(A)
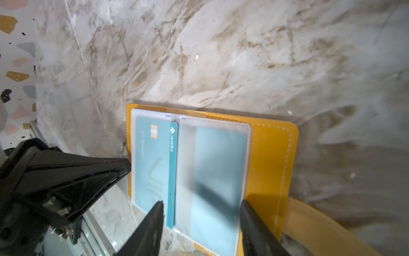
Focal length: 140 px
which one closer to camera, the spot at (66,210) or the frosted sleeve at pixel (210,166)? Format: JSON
{"result": "frosted sleeve at pixel (210,166)"}

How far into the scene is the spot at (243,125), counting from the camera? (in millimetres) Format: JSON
{"result_mm": 88}

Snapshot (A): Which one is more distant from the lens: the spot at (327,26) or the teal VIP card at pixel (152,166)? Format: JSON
{"result": "teal VIP card at pixel (152,166)"}

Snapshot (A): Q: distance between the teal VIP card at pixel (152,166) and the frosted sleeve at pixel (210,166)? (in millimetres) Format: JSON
{"result_mm": 59}

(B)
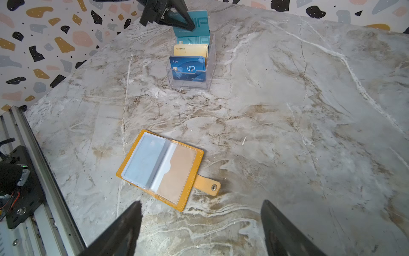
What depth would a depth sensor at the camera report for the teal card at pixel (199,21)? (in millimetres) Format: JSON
{"result_mm": 317}

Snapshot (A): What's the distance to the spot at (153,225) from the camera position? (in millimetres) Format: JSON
{"result_mm": 75}

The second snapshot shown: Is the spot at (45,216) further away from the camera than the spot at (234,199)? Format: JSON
{"result": true}

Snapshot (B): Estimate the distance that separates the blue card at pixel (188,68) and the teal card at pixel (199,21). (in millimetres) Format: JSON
{"result_mm": 95}

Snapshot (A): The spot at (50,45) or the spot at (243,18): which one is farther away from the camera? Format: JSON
{"result": "spot at (50,45)"}

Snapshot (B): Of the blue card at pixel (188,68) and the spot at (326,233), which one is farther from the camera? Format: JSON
{"result": "blue card at pixel (188,68)"}

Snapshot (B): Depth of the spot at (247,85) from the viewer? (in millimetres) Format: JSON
{"result_mm": 332}

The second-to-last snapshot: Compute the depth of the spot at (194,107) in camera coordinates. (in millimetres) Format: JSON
{"result_mm": 117}

